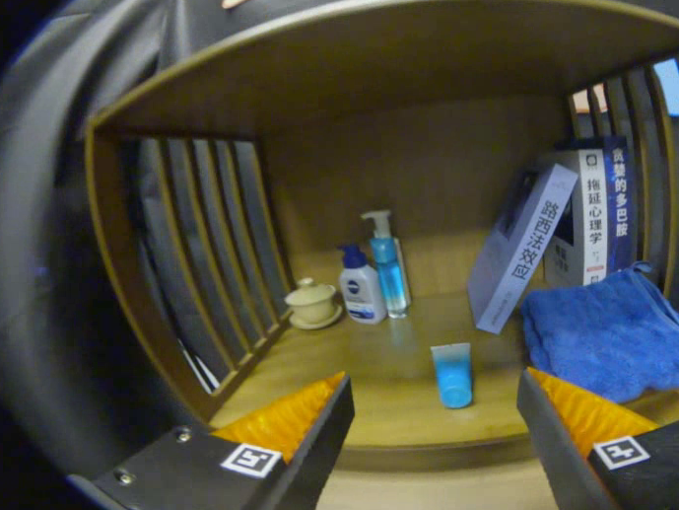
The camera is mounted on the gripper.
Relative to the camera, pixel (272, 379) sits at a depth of 38.7 centimetres.
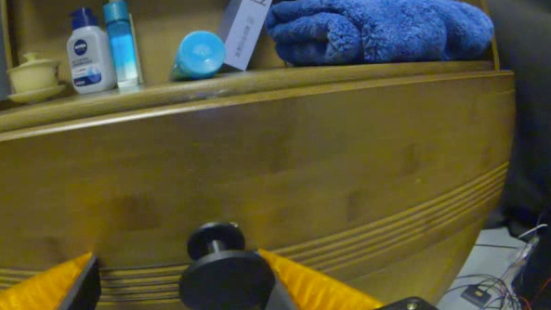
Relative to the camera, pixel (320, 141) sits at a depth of 15.3 centimetres.
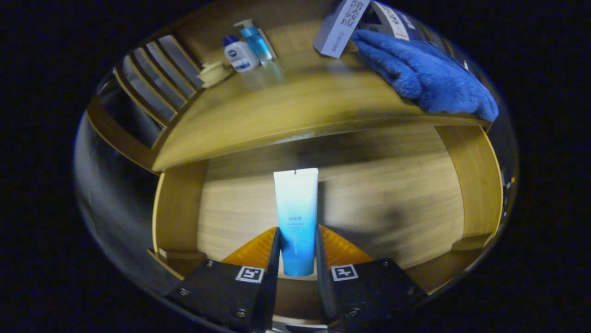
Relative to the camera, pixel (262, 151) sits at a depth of 27.8 centimetres.
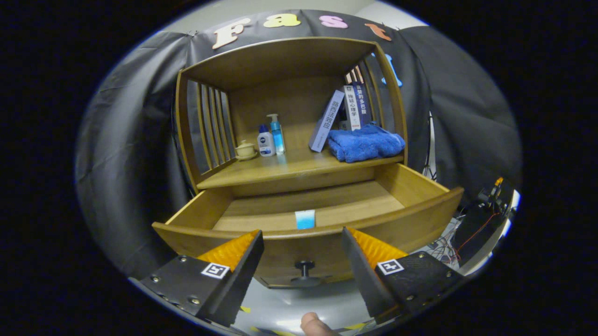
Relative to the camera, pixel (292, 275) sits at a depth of 18.6 centimetres.
